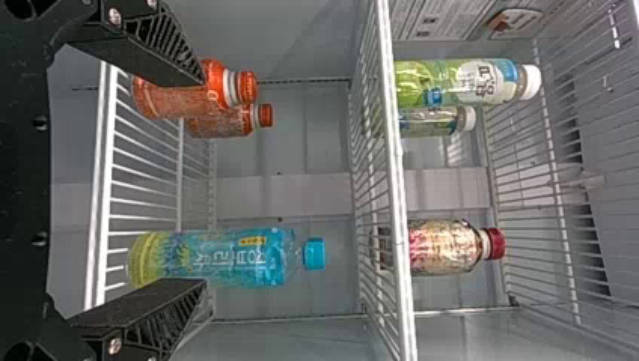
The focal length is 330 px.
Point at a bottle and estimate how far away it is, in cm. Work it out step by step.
Position in the image: (244, 259)
Edges: (128, 263), (324, 255)
Size in pixels = sqrt((324 - 128)^2 + (263 - 255)^2) = 196 px
Physical size ≈ 20.9 cm
Distance = focal length * physical size / size in pixels = 330 * 20.9 / 196 = 35.2 cm
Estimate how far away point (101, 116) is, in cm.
31.5
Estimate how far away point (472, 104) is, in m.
0.373
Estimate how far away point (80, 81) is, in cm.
62.6
